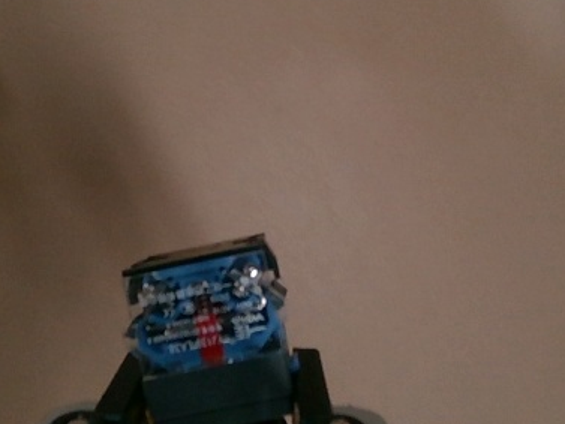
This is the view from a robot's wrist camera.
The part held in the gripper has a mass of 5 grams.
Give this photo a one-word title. Gripped
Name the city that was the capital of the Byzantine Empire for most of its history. Constantinople was the capital of the Byzantine Empire for most of its history.
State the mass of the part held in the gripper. 5 grams
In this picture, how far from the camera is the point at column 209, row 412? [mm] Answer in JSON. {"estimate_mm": 134}
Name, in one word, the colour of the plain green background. Beige
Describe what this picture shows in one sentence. A small blue object with a clear cover, printed white text and a red mark is held between dark gripper jaws against a plain, blurry pinkish-beige background.
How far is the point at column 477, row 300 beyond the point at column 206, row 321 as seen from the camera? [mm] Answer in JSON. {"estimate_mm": 310}
